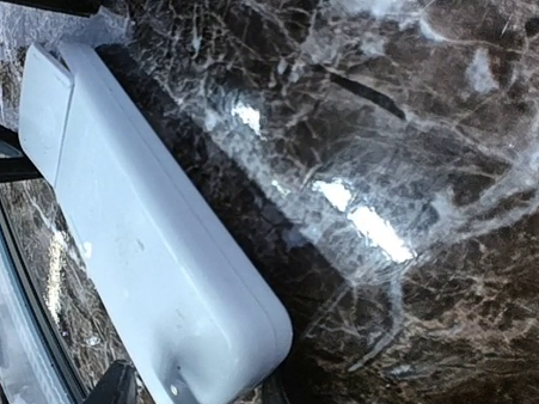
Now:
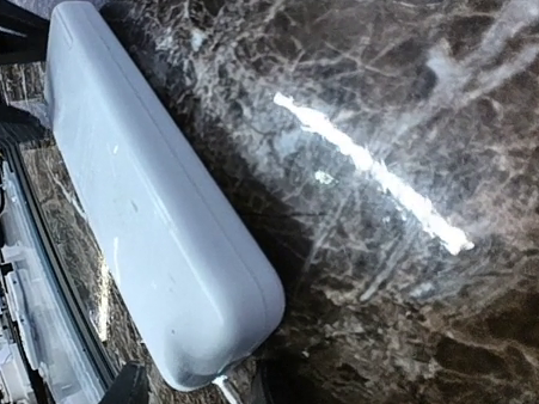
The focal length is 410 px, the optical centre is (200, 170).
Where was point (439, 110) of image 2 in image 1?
[435, 241]
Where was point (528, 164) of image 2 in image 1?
[499, 294]
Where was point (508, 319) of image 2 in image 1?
[468, 398]
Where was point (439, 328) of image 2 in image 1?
[412, 398]
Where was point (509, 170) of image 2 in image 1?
[483, 296]
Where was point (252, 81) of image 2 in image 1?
[266, 176]
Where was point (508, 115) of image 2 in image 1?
[490, 256]
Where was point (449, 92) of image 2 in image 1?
[446, 230]
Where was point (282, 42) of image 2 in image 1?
[301, 150]
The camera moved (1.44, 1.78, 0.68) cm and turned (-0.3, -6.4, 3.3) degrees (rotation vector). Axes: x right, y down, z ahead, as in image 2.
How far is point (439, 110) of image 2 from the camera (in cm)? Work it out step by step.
Match in image 1: (435, 241)
Lens distortion: too large to triangulate
Estimated depth: about 5.0 cm
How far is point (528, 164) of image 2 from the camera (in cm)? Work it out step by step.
Match in image 1: (499, 294)
Lens distortion: too large to triangulate
Estimated depth: about 4.0 cm
